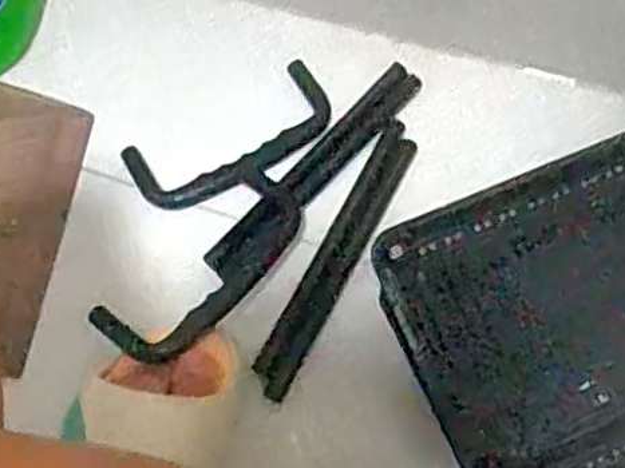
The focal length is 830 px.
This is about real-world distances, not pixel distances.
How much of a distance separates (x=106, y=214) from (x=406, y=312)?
0.285m

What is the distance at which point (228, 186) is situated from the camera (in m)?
0.751

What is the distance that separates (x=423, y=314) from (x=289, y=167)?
0.192 meters

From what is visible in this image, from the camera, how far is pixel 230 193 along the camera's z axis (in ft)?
2.456

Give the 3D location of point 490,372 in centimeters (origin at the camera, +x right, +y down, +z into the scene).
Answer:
(14.0, 10.9, 65.7)

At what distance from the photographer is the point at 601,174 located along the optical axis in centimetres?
66.7

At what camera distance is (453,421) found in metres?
0.650

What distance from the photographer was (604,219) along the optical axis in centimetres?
67.1

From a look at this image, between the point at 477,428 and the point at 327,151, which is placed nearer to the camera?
the point at 477,428

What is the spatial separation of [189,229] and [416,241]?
208 mm

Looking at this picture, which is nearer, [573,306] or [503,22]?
[573,306]

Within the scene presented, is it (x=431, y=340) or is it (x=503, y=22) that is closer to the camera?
(x=431, y=340)

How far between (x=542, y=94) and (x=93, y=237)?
0.423 meters

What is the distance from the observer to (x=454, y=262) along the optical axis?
2.174 ft

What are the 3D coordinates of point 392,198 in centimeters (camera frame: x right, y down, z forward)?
(7.2, -3.2, 74.8)

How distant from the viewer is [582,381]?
658 millimetres

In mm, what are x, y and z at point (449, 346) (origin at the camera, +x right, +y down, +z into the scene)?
(108, 90, 661)

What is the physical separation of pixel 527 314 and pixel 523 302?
0.40 inches

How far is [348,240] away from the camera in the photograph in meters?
0.731

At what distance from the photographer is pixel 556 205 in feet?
2.188

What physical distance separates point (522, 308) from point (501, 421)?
0.300 feet
